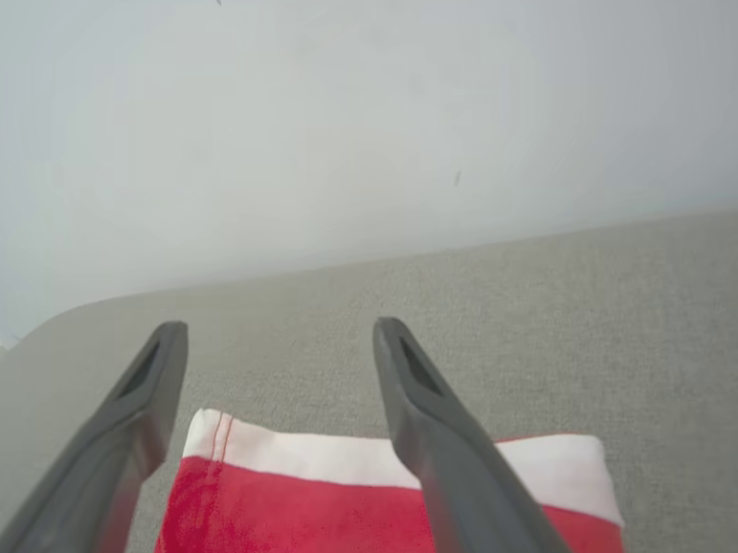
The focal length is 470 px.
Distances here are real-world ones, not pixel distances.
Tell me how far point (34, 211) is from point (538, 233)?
0.752 meters

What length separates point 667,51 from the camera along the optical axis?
0.440m

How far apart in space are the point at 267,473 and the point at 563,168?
439 millimetres

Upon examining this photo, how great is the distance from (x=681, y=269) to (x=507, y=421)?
153mm

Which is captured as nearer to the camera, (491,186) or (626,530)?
(626,530)

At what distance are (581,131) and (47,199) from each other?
0.737 meters

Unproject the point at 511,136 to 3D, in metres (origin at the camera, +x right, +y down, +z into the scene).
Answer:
(0.138, -0.137, 0.503)

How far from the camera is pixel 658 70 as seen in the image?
1.471ft

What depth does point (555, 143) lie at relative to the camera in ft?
1.632

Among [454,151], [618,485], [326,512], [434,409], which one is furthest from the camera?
[454,151]

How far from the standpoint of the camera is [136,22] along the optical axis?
519 mm

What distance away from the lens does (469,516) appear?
6.6 centimetres

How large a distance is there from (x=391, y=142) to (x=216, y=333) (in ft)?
0.908

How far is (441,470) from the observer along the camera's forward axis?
74mm

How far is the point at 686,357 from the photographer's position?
0.827 feet

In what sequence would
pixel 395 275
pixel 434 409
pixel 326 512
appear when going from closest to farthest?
pixel 434 409
pixel 326 512
pixel 395 275

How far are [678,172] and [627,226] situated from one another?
15.9 centimetres

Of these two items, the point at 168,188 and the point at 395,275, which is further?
the point at 168,188

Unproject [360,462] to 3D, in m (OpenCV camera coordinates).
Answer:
(-0.003, 0.073, 0.182)

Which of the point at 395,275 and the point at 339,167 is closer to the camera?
the point at 395,275

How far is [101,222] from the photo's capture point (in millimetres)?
692

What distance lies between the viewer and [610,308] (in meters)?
0.299

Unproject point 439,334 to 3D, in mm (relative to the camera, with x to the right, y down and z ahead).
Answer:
(47, 39, 324)
